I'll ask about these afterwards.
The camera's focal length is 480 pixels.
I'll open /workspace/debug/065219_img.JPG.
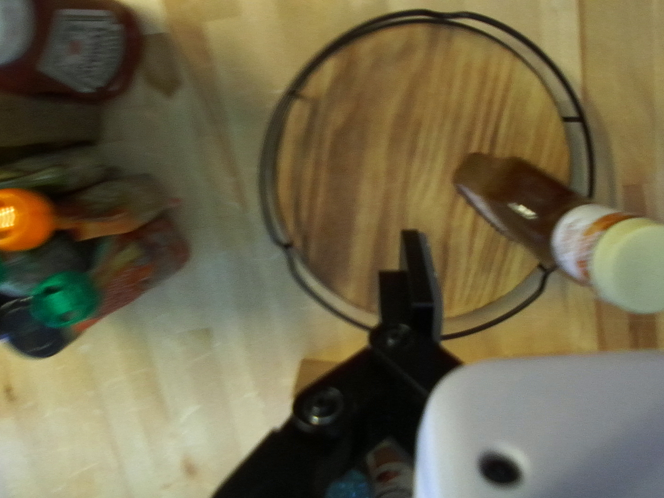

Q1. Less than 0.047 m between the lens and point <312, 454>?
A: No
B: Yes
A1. A

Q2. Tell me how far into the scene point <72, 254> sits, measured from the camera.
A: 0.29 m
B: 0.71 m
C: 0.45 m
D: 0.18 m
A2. A

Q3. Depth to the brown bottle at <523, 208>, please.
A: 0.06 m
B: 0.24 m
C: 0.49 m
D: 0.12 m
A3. B

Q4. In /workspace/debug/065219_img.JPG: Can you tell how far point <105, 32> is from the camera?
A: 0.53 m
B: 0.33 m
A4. B

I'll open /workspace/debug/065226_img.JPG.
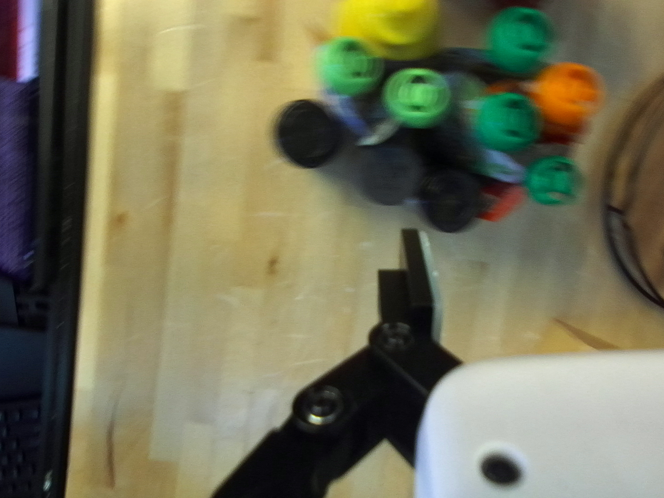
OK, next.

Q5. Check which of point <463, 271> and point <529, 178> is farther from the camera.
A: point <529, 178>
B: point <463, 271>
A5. B

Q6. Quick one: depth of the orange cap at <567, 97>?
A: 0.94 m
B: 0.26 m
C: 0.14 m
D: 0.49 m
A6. B

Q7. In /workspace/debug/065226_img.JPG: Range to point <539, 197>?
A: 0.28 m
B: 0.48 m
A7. A

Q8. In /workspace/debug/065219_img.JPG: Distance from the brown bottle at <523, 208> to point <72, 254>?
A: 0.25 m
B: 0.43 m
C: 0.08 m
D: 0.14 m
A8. A

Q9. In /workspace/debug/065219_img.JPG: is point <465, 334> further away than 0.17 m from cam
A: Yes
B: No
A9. A

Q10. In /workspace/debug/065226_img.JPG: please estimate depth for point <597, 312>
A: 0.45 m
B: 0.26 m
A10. A

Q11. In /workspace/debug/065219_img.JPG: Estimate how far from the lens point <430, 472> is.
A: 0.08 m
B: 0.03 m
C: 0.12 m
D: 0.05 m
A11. A

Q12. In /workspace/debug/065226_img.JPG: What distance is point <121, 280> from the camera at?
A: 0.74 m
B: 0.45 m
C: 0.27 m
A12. B

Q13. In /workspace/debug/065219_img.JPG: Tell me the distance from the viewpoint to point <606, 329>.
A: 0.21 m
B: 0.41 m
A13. B

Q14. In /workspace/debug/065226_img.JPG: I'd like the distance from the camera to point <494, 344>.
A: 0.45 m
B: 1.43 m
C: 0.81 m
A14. A

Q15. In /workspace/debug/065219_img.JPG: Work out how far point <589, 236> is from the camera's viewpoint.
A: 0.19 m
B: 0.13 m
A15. A

